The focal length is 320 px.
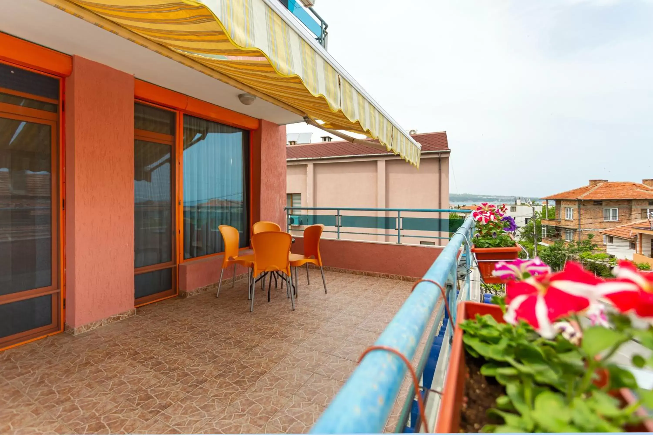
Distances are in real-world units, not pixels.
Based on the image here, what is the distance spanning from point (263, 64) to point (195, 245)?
3436mm

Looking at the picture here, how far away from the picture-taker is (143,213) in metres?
4.21

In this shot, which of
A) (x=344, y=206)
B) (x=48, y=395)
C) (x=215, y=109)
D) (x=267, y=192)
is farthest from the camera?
(x=344, y=206)

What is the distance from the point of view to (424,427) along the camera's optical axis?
586 mm

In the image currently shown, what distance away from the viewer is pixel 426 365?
93cm

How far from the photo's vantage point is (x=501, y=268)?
0.77 meters

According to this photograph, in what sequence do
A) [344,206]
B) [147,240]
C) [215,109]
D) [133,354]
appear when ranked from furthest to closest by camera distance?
[344,206] → [215,109] → [147,240] → [133,354]

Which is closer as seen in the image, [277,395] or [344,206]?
[277,395]

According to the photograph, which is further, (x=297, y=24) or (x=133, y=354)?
(x=133, y=354)

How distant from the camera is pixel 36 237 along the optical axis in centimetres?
322

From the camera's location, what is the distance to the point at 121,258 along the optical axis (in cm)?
372

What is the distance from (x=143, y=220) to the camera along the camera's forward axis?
13.8 feet

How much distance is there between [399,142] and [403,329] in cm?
417

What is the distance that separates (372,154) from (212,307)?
28.7 feet

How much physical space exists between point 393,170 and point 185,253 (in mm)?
8378

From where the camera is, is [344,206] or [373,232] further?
[344,206]

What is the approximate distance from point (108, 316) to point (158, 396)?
1820mm

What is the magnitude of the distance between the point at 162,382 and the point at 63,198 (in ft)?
7.57

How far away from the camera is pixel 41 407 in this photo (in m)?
2.18

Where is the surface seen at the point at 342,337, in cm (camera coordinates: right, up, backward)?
(17, -126, -331)

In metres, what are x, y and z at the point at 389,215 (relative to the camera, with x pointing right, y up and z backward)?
(2.19, 0.06, -11.04)

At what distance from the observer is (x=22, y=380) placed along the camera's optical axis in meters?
2.47

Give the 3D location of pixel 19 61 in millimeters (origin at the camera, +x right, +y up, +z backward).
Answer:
(-2870, 1462, -2959)
